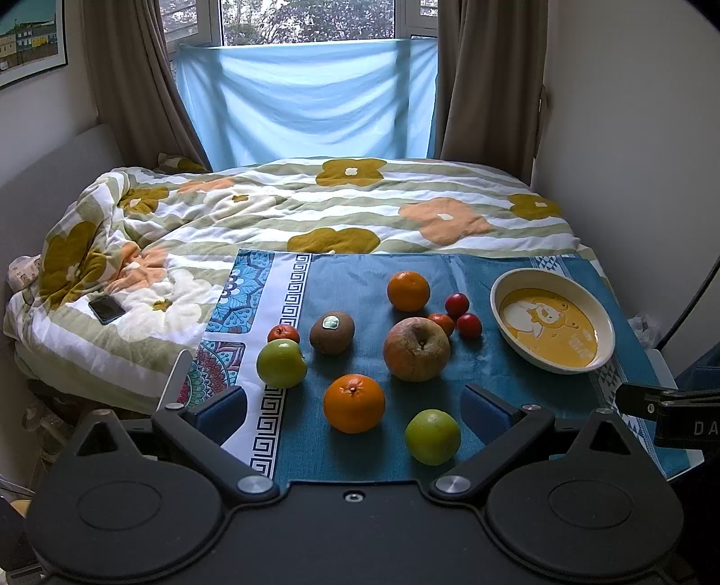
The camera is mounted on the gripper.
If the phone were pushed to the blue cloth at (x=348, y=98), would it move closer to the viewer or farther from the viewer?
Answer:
farther
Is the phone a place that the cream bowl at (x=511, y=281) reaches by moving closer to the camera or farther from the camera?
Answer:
farther
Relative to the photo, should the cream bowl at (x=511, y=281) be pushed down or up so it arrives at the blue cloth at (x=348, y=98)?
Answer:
up
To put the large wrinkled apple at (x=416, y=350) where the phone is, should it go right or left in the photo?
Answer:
left
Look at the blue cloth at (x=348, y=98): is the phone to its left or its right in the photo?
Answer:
left
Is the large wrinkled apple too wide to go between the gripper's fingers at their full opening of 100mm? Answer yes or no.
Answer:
no
